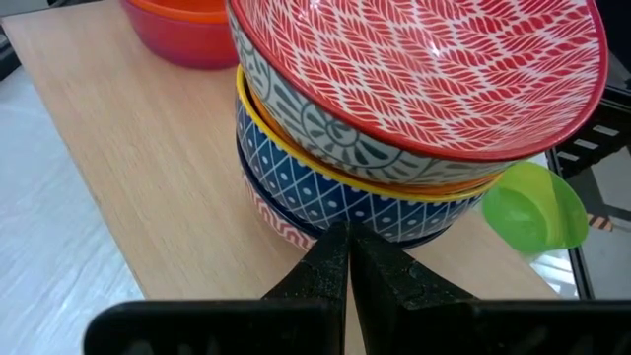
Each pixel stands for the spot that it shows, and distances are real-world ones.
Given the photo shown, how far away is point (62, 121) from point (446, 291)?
0.758ft

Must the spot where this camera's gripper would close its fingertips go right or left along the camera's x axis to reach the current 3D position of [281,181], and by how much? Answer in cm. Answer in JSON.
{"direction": "left", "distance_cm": 2.4}

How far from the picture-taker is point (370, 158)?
89mm

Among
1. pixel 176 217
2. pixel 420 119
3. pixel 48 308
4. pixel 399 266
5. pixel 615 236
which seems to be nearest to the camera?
pixel 399 266

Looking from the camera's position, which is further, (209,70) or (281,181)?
(209,70)

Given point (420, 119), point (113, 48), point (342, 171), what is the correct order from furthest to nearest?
point (113, 48), point (420, 119), point (342, 171)

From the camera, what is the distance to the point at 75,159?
182 mm

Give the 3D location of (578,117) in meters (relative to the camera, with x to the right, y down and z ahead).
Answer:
(0.079, -0.019, 0.096)

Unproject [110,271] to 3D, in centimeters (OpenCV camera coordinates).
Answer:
(-18.9, 8.3, 28.8)

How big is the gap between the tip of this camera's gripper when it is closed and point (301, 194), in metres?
0.02

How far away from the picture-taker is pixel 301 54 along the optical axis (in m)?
0.13

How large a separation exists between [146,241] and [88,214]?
199mm

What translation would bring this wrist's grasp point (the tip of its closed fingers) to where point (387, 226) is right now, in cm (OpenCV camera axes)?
(1.5, -0.2, 0.8)

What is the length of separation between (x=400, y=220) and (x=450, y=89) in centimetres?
6.8

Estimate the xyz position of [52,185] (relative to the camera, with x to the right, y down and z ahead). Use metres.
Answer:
(-0.267, 0.005, 0.317)

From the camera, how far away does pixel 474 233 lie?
0.696ft

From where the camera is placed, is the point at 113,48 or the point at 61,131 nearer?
the point at 61,131

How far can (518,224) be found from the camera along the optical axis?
40.4 cm

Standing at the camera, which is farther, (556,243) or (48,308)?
(556,243)

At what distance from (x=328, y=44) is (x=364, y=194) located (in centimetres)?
7.0

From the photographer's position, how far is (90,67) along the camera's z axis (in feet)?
0.71

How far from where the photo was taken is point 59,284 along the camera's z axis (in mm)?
274

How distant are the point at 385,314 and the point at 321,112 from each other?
0.165ft

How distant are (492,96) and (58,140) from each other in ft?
1.36

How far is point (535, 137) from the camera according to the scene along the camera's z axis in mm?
98

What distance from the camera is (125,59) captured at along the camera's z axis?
226mm

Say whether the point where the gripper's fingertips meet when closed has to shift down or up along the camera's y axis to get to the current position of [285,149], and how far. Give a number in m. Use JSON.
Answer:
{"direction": "up", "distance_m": 0.030}
